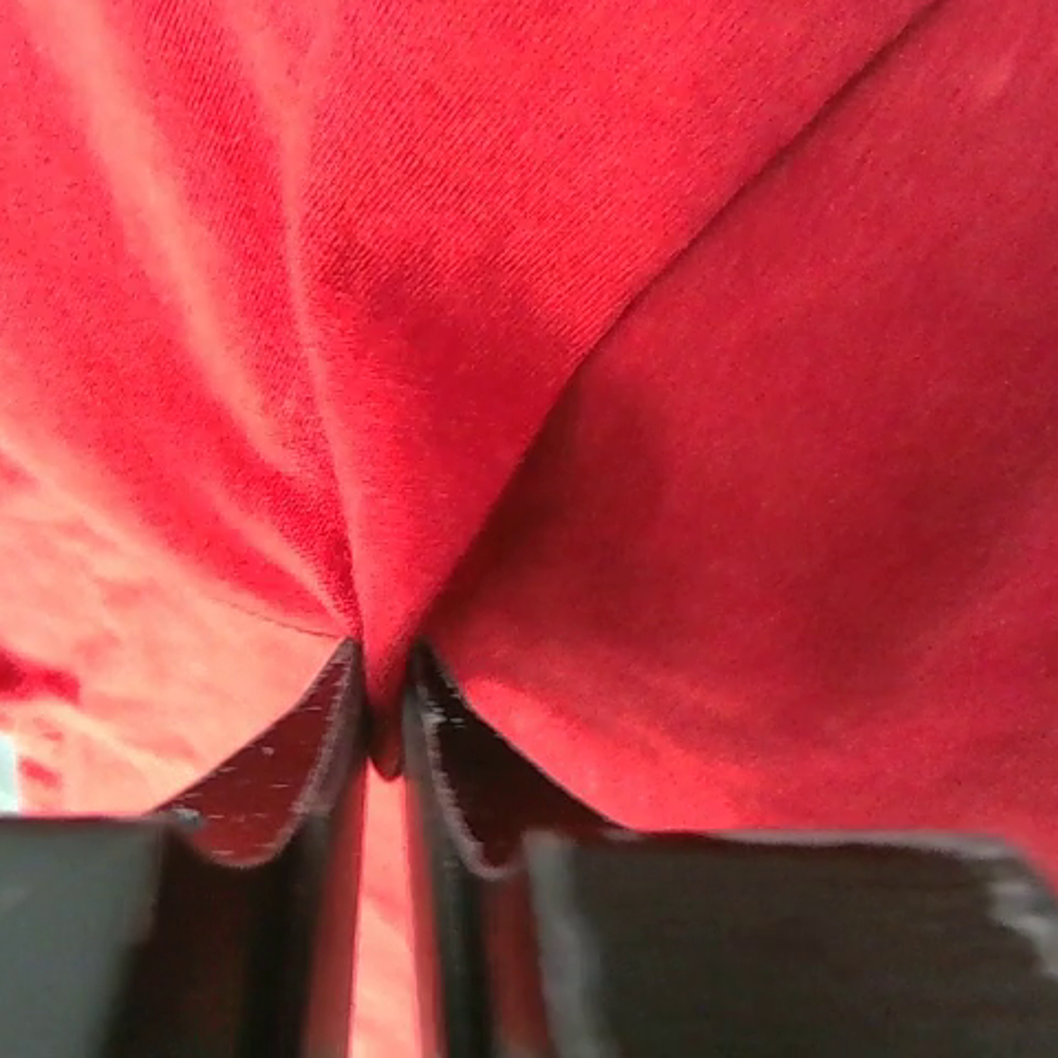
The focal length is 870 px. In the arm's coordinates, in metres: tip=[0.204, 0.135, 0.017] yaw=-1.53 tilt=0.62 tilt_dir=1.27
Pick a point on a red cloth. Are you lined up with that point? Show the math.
Red cloth: pixel (642, 353)
Spot straight below the gripper: (404, 631)
Offset right in the picture ≈ 0.033 m
Offset up in the picture ≈ 0.065 m
Picture right, in the arm's axes = (cos(yaw), sin(yaw)) = (cos(-1.53), sin(-1.53)) = (0.041, -0.999)
Picture up, in the arm's axes = (-sin(yaw), cos(yaw)) = (0.999, 0.041)
Move = offset right × picture right + offset up × picture up = 0.033 × (0.041, -0.999) + 0.065 × (0.999, 0.041) = (0.066, -0.030) m
New position = tip + move = (0.204, 0.135) + (0.066, -0.030) = (0.270, 0.105) m
Distance to move = √(0.066² + (-0.030)²) = 0.072 m
Lined up (within 0.02 m)? 0.072 ≥ 0.02, so no
